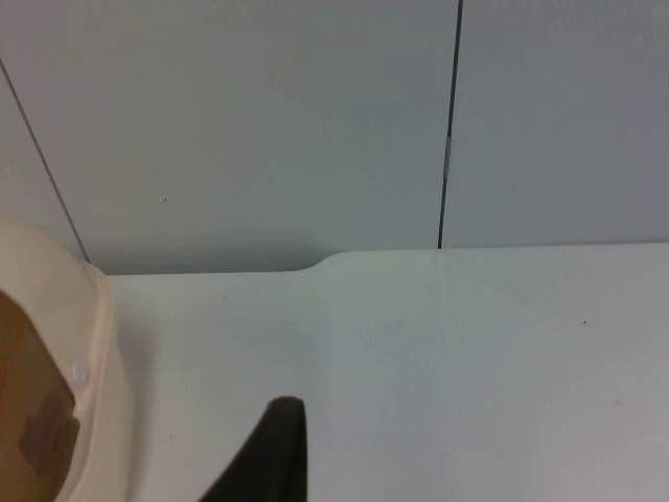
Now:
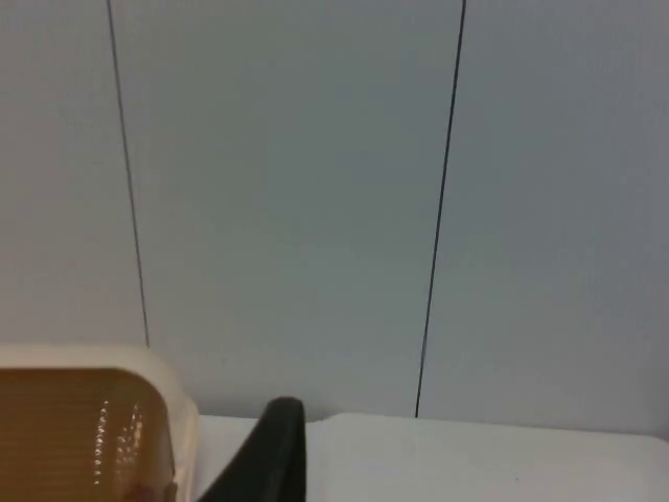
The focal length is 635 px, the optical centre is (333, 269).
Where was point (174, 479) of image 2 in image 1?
[74, 412]
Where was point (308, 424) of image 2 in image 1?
[296, 272]
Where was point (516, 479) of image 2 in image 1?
[583, 323]
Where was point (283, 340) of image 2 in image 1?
[243, 164]
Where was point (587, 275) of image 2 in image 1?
out of view
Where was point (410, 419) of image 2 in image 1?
[431, 253]
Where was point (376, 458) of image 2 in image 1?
[389, 312]
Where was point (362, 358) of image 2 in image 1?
[359, 178]
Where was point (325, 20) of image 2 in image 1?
out of view
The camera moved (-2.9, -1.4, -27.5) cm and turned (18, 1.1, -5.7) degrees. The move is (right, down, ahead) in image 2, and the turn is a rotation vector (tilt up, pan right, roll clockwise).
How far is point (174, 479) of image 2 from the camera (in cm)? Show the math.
In image 1: (74, 412)
Lens distortion: small
Without the rotation = (74, 412) rotated by (-18, -1.1, 5.7) degrees = (0, 615)
Disparity in x = 0 - 174 = -174 px
Pixels from centre = 0 - 333 = -333 px
Depth = (focal length · move right - pixels from centre · move ahead) / disparity = (635 · (-2.9) - (-333) · (-27.5)) / (-174) = (-1841.5 - 9157.5) / (-174) = -10999 / (-174) = 63.2 cm
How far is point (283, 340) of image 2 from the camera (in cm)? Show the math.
In image 1: (243, 164)
Lens distortion: small
Without the rotation = (243, 164) rotated by (-18, -1.1, 5.7) degrees = (232, 356)
Disparity in x = 232 - 283 = -51 px
Pixels from centre = 232 - 333 = -101 px
Depth = (focal length · move right - pixels from centre · move ahead) / disparity = (635 · (-2.9) - (-101) · (-27.5)) / (-51) = (-1841.5 - 2777.5) / (-51) = -4619 / (-51) = 90.6 cm
